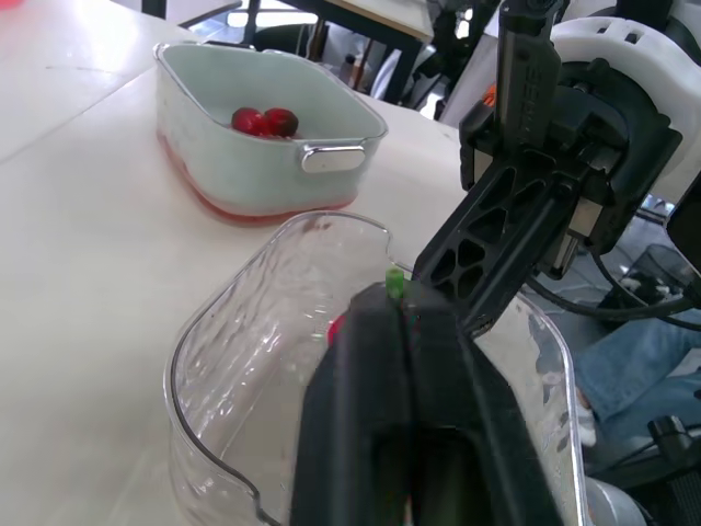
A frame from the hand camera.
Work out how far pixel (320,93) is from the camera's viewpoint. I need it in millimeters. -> 389 millimeters
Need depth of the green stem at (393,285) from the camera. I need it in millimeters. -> 83 millimeters
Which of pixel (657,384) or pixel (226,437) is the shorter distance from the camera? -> pixel (226,437)
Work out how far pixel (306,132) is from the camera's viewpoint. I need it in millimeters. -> 407 millimeters
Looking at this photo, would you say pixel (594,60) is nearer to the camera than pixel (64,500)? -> yep
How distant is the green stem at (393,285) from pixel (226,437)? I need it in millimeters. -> 146 millimeters
